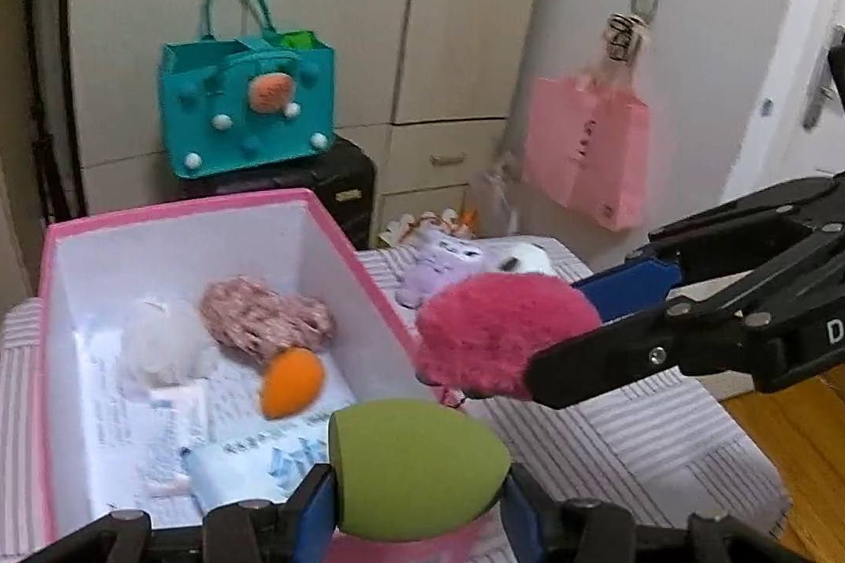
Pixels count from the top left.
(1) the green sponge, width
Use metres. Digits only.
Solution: 0.044
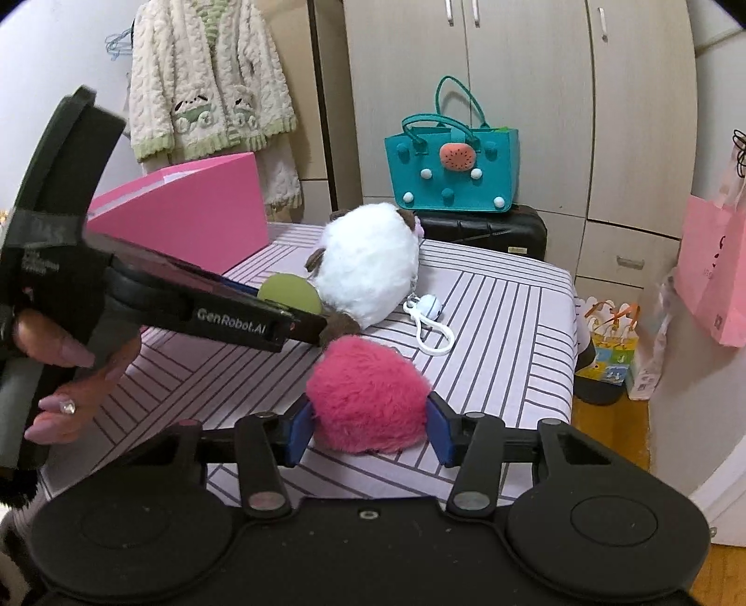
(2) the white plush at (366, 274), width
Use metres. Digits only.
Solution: 0.075
